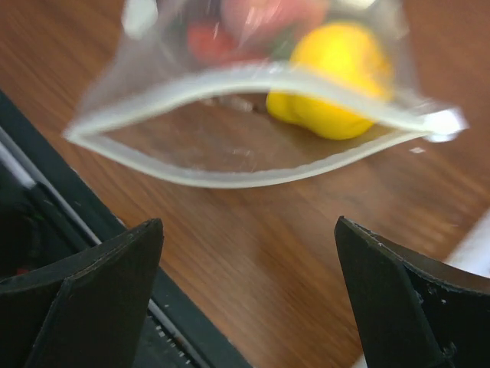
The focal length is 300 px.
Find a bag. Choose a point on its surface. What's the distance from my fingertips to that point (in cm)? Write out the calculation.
Where the fingertips would meet: at (248, 225), depth ~ 14.9 cm
Bag: at (220, 124), depth ~ 27.3 cm
Ahead = object depth - fingertip depth = 27.3 - 14.9 = 12.4 cm
Right of the fingertips ~ -2.7 cm
Down from the fingertips ~ -7.6 cm
Straight-line distance = sqrt(ahead**2 + right**2 + down**2) = sqrt(12.4**2 + (-2.7)**2 + (-7.6)**2) = 14.8 cm
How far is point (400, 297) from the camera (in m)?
0.086
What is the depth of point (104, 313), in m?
0.091
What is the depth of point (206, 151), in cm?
27.2
